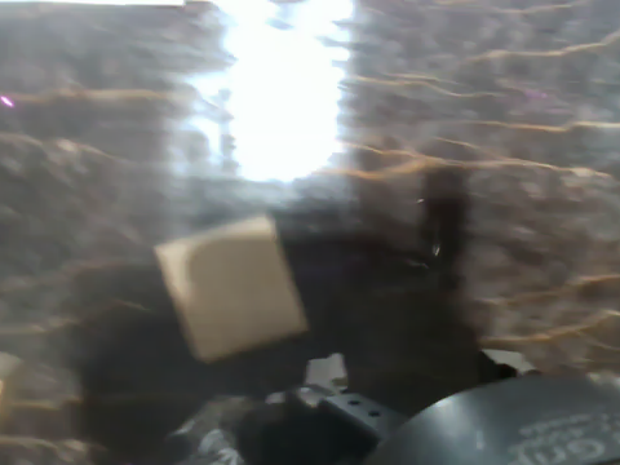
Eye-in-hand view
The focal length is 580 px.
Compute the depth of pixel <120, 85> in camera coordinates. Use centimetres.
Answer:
26.5 cm, roughly.
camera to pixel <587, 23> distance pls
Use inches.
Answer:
The camera is 10.9 in from pixel <587, 23>.
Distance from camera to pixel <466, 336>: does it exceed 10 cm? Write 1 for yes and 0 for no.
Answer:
1
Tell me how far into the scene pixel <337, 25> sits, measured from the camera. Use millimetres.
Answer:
Roughly 268 mm from the viewpoint.
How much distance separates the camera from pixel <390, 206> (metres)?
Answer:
0.278 m from the camera.
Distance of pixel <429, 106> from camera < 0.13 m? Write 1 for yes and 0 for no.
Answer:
0
